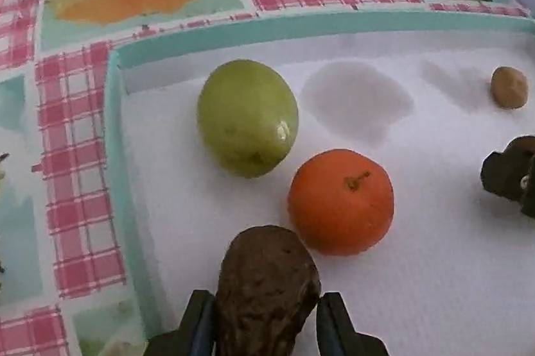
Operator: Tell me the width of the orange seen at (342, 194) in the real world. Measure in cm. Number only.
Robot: 3.7
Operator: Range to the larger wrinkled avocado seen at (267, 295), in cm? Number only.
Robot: 10.8
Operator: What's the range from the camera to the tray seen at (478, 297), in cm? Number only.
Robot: 15.0
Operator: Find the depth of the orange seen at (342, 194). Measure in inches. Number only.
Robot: 5.0
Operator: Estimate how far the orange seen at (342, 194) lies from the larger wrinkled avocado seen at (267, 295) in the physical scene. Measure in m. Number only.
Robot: 0.042
